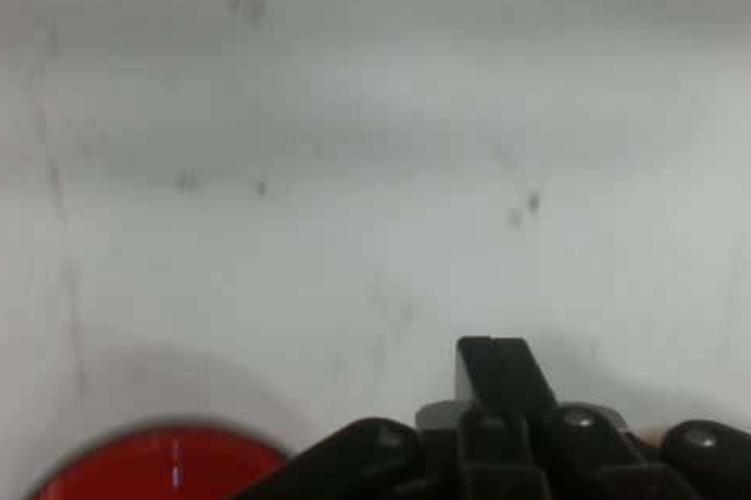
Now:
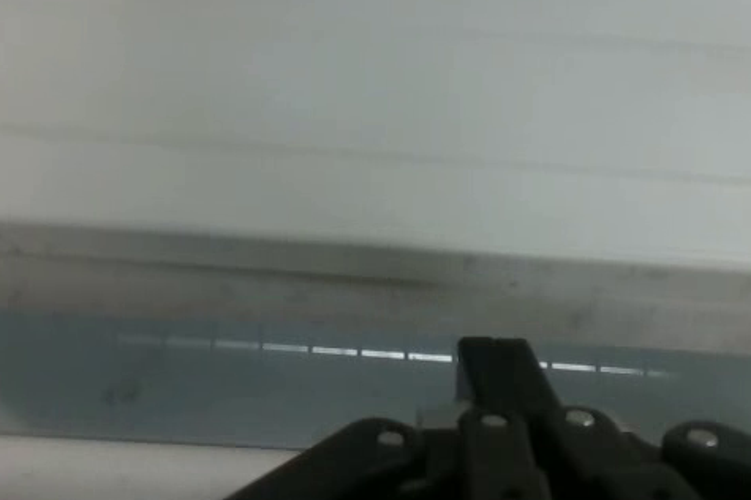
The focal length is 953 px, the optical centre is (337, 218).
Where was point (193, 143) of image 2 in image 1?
out of view
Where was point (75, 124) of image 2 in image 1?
out of view
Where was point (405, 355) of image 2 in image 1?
out of view
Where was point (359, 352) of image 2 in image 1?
out of view
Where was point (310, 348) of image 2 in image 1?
out of view
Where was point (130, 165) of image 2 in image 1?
out of view
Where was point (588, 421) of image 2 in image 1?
on the gripper
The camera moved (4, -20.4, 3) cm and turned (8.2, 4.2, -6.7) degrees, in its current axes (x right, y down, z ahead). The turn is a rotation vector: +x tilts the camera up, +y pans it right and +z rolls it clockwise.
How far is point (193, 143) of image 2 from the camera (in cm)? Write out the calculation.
Match in image 1: out of view, so can't triangulate
Depth by eye ≈ 21.0 cm
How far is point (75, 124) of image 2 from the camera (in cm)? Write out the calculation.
Match in image 1: out of view, so can't triangulate
Depth by eye ≈ 21.0 cm
